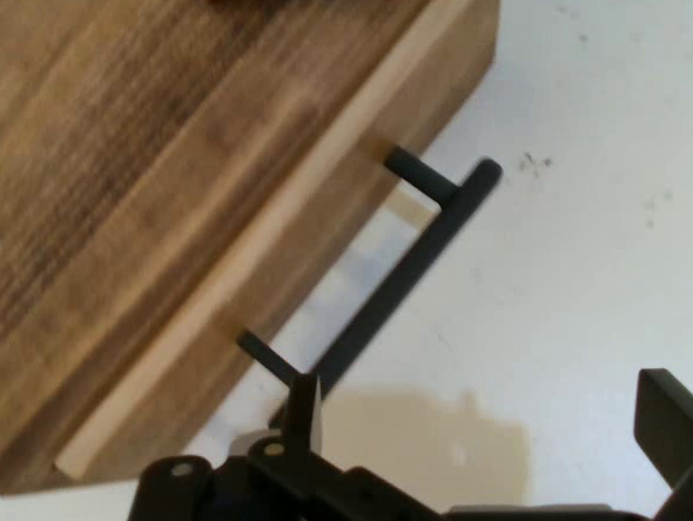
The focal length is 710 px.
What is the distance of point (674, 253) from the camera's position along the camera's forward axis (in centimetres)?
40.6

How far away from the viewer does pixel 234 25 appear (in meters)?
0.33

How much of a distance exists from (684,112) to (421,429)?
241 millimetres

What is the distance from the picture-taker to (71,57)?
0.34 metres

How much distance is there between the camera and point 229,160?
31.7 cm

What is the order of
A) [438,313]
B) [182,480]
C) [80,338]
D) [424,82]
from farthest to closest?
1. [438,313]
2. [424,82]
3. [80,338]
4. [182,480]

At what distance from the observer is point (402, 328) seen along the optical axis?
0.42m

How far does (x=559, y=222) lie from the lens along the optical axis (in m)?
0.42

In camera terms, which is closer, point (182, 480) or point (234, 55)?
point (182, 480)

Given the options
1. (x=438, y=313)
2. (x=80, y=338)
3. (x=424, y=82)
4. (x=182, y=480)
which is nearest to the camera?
(x=182, y=480)

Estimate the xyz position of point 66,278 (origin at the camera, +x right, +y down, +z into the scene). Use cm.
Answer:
(-12.5, 0.8, 31.8)

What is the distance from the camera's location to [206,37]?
332 mm

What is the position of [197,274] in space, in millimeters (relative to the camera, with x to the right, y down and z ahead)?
(-66, 6, 317)

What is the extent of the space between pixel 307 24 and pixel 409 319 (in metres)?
0.18

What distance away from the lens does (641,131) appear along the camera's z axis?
424 millimetres

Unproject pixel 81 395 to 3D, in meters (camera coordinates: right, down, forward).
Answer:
(-0.115, 0.059, 0.310)

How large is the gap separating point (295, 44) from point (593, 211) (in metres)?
0.20

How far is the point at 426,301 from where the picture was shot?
0.42 metres

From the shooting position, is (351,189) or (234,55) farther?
(351,189)

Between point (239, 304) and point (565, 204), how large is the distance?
0.677ft

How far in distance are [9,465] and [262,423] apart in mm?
152

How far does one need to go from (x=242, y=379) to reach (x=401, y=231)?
0.13 metres
